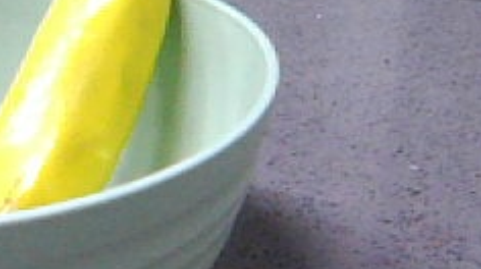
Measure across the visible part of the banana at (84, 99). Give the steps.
Real span ~ 4.2 cm
Edges: (23, 63), (134, 128)
Span in pixels = sqrt((134 - 23)**2 + (128 - 63)**2) = 129 px
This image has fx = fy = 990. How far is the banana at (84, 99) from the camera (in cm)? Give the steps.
Depth = focal length * real span / span in pixels = 990 * 4.2 / 129 = 32.2 cm
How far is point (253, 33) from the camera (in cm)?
30.6
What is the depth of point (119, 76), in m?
0.32
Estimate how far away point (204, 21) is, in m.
0.34
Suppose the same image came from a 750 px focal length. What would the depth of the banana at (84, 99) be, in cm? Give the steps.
Depth = focal length * real span / span in pixels = 750 * 4.2 / 129 = 24.4 cm
